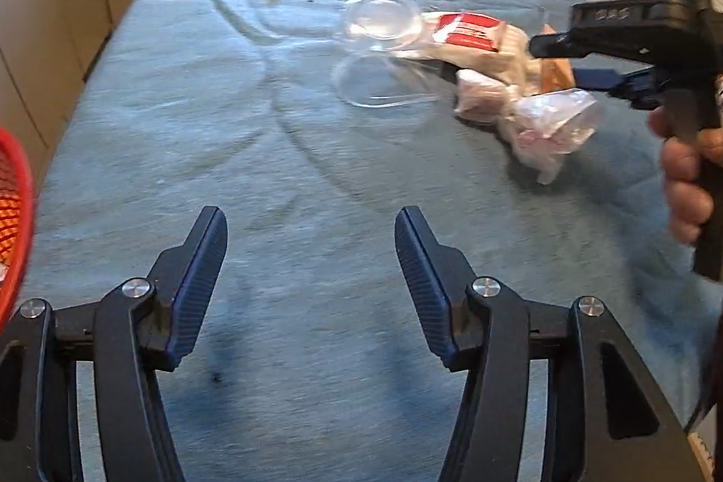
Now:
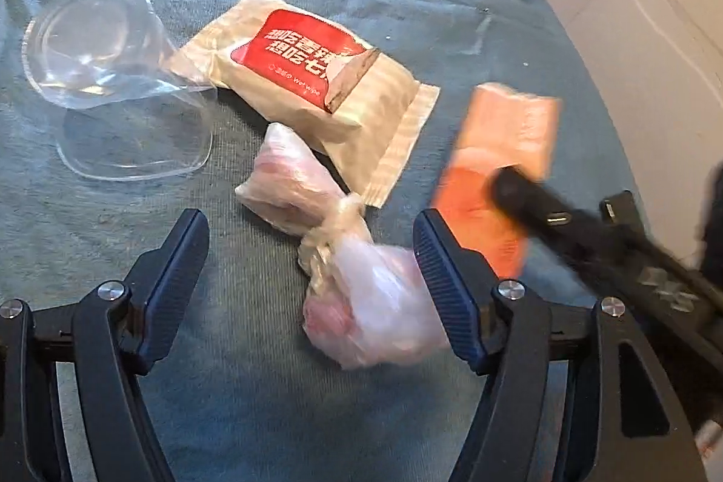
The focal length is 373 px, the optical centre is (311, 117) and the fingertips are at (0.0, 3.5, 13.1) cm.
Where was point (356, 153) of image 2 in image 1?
[516, 72]
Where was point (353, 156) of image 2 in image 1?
[514, 74]
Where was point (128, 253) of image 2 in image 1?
[419, 145]
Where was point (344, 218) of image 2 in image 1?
[514, 96]
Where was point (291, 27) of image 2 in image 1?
[457, 20]
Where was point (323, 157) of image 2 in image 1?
[496, 78]
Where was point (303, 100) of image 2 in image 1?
[481, 50]
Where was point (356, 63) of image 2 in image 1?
[499, 30]
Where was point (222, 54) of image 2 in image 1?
[424, 40]
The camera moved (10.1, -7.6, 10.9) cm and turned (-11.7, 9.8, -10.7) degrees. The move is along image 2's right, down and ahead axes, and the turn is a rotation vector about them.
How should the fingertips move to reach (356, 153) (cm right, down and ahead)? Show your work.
In image 1: (516, 72)
Lens distortion: large, but it has little effect on this depth
Corrected for the turn = (516, 72) rotated by (11.7, -9.8, 10.7) degrees = (456, 31)
Disparity in y = 31 - 153 = -122 px
Pixels from centre = 31 - 117 = -86 px
Depth = (focal length · move down - pixels from centre · move ahead) / disparity = (373 · (-7.6) - (-86) · 10.9) / (-122) = (-2834.8 - (-937.4)) / (-122) = -1897.4 / (-122) = 15.6 cm
Right of the camera = (x - centre x) · depth / focal length = (356 - 311) · 15.6 / 373 = 1.9 cm
Down from the camera = (y - centre y) · depth / focal length = (153 - 117) · 15.6 / 373 = 1.5 cm
From the fingertips = (right, down, depth) - fingertips = (1.9, 1.5, 15.6) - (0.0, 3.5, 13.1) = (1.9, -2.0, 2.5) cm
Between the fingers? no
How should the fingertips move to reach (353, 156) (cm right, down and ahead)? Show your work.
In image 1: (514, 74)
Lens distortion: large, but it has little effect on this depth
Corrected for the turn = (514, 74) rotated by (11.7, -9.8, 10.7) degrees = (454, 32)
Disparity in y = 32 - 156 = -124 px
Pixels from centre = 32 - 117 = -85 px
Depth = (focal length · move down - pixels from centre · move ahead) / disparity = (373 · (-7.6) - (-85) · 10.9) / (-124) = (-2834.8 - (-926.5)) / (-124) = -1908.3 / (-124) = 15.4 cm
Right of the camera = (x - centre x) · depth / focal length = (353 - 311) · 15.4 / 373 = 1.7 cm
Down from the camera = (y - centre y) · depth / focal length = (156 - 117) · 15.4 / 373 = 1.6 cm
From the fingertips = (right, down, depth) - fingertips = (1.7, 1.6, 15.4) - (0.0, 3.5, 13.1) = (1.7, -1.9, 2.3) cm
Between the fingers? no
